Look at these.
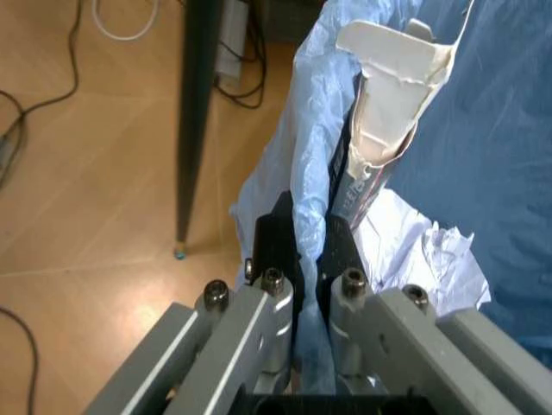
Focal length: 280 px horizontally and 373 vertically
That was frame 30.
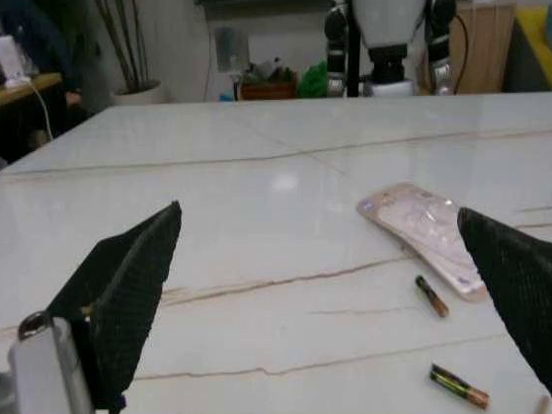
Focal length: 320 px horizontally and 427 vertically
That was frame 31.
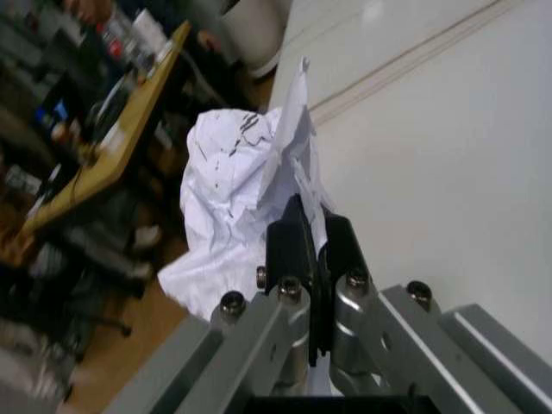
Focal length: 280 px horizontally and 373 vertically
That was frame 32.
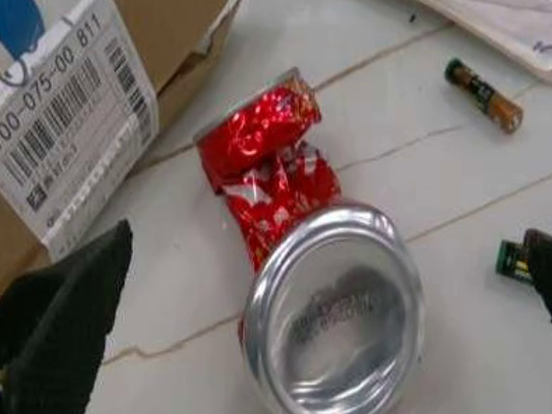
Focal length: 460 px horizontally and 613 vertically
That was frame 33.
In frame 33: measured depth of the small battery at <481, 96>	21 cm.
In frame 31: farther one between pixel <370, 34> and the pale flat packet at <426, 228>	Pixel <370, 34>.
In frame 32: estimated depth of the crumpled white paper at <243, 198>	17 cm.
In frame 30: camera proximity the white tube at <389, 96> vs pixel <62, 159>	The white tube at <389, 96>.
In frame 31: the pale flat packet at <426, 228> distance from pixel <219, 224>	28 cm.
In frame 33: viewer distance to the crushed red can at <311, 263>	13 cm.
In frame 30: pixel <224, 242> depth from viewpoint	84 cm.
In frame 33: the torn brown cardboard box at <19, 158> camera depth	17 cm.
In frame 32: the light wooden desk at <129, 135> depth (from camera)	109 cm.
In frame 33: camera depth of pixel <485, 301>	16 cm.
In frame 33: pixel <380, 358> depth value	14 cm.
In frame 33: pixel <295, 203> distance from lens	19 cm.
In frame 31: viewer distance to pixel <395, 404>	25 cm.
